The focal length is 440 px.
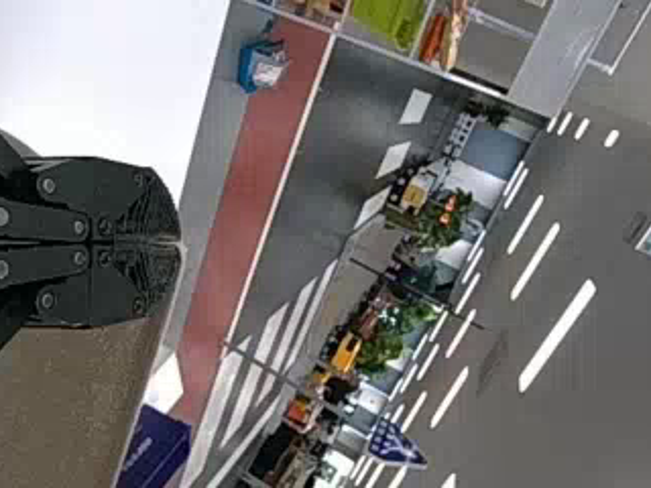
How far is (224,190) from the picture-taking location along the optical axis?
2.849 metres

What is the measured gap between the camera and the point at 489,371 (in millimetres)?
5940

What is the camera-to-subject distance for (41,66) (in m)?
0.487

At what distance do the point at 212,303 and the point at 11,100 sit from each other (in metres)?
3.111

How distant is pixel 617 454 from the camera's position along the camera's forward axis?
8.034 feet

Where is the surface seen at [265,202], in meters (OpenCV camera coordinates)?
(-0.469, -0.329, 3.473)

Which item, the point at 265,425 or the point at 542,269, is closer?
the point at 542,269

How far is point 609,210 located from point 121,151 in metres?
5.006

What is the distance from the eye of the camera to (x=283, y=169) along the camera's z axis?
3.501 metres

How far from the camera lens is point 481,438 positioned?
4.866 meters

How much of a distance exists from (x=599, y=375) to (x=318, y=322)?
17.527 ft

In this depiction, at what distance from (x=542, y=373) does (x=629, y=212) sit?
1.674 meters

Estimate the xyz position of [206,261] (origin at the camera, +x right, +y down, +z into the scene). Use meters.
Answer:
(-0.820, 0.119, 3.054)

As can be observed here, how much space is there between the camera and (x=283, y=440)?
9.336 m

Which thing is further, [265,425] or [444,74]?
[265,425]

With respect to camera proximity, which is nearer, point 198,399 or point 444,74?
point 444,74

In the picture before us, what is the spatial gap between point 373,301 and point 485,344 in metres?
5.110

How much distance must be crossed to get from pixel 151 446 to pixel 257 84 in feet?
6.633

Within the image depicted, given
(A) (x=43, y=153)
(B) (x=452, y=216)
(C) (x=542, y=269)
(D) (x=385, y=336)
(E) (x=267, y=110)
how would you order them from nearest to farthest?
(A) (x=43, y=153) < (E) (x=267, y=110) < (C) (x=542, y=269) < (B) (x=452, y=216) < (D) (x=385, y=336)

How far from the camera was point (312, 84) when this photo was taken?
3228mm

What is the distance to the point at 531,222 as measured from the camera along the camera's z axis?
7.977 meters

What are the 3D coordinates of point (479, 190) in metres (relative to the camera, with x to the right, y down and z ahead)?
(4.616, -1.621, 13.149)

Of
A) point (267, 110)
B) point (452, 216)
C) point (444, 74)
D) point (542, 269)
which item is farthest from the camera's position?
point (452, 216)
